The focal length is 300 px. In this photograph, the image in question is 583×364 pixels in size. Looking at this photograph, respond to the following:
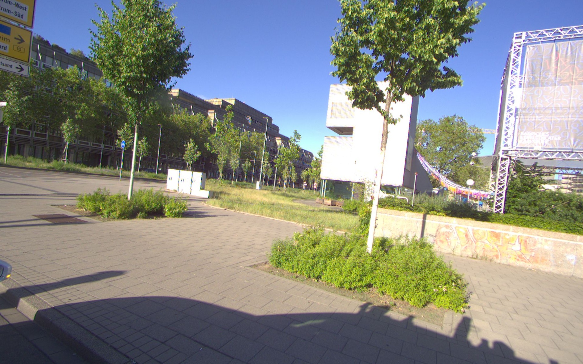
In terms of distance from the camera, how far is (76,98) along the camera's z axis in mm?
50614

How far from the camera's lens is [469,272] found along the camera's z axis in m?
6.08

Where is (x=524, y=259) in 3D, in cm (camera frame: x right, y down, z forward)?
(557, 161, 721)

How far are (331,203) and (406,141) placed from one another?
10743 millimetres

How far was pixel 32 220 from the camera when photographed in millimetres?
6435

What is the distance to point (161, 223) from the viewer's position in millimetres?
7612

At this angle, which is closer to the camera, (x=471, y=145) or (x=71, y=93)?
(x=71, y=93)

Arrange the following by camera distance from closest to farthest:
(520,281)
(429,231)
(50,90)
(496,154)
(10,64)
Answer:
1. (520,281)
2. (429,231)
3. (10,64)
4. (496,154)
5. (50,90)

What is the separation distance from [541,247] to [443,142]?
65.1 metres

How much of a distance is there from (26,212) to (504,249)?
11.7 m

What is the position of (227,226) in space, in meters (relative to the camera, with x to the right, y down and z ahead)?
(-1.79, 0.95, 8.18)

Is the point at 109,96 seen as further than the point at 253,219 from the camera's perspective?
Yes

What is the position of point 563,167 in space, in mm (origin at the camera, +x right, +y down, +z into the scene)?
(14137, -1132, 15637)

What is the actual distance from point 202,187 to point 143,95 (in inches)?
409

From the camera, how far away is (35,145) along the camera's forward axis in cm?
5440

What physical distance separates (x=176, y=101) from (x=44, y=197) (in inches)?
220

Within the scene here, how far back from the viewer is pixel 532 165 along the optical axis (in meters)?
16.6

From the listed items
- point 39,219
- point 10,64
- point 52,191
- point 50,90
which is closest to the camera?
point 39,219

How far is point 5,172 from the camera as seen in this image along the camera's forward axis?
19706mm

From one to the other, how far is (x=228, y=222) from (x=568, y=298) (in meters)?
7.60

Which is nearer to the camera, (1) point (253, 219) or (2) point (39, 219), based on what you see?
(2) point (39, 219)

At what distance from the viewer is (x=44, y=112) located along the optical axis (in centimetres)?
4853

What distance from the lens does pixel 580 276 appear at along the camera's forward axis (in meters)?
6.69
